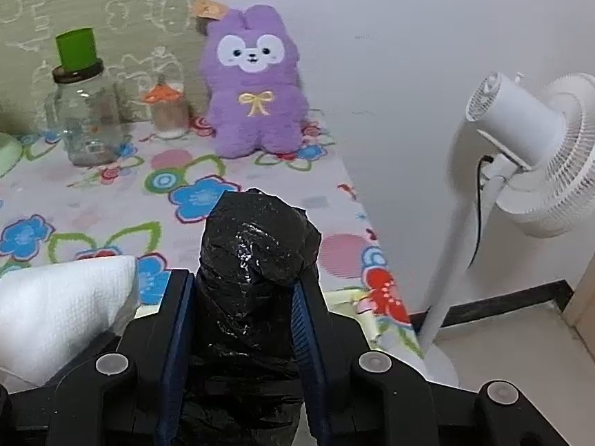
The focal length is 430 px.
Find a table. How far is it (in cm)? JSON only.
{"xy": [80, 214], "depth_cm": 47.9}
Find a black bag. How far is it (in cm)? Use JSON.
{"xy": [245, 324], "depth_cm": 10.5}
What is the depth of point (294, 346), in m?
0.10
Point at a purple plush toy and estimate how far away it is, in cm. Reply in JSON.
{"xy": [256, 83], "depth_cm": 54.2}
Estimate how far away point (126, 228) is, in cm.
45.1
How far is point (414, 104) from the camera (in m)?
0.70
